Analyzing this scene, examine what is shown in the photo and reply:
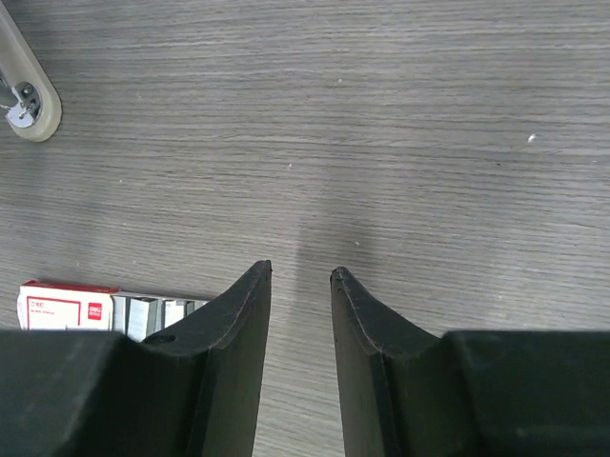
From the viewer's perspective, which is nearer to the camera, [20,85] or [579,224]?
[579,224]

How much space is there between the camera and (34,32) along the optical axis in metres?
0.24

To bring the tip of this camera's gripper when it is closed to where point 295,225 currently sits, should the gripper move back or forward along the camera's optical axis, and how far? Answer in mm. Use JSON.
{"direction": "forward", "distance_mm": 46}

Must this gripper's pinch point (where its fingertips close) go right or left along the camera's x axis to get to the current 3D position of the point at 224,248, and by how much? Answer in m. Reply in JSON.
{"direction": "left", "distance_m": 0.043}

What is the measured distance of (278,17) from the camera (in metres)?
0.19

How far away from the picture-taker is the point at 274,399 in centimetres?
20.1

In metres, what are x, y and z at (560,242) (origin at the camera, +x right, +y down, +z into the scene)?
(0.112, 0.006, 0.163)

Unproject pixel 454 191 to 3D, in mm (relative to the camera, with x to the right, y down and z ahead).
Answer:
(69, -17, 175)

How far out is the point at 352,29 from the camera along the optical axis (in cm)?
18.5

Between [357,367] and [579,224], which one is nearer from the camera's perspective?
[357,367]

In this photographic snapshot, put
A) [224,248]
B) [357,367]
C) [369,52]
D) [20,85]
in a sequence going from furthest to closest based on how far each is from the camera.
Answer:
[20,85], [224,248], [369,52], [357,367]

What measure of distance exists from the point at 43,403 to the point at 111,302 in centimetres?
20.8

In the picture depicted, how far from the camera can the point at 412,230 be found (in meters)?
0.18

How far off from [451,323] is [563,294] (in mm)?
50

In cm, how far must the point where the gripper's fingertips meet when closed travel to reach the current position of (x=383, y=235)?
5.5

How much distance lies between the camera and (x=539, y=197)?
0.17 m

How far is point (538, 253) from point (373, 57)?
12.0 cm

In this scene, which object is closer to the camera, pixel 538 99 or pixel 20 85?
pixel 538 99

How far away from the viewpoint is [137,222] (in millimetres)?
221

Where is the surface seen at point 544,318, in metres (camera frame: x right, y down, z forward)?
(0.107, 0.041, 0.166)

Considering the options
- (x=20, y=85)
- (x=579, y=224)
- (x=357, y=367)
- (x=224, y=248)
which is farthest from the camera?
(x=20, y=85)

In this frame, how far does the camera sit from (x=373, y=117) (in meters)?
0.18

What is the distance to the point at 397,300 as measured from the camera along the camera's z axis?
0.18m

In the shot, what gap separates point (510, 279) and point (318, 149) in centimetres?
11.0

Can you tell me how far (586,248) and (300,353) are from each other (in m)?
0.14

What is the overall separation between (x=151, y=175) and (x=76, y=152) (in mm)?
57

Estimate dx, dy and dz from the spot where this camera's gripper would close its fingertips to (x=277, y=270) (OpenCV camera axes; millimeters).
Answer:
(-12, 5, 49)
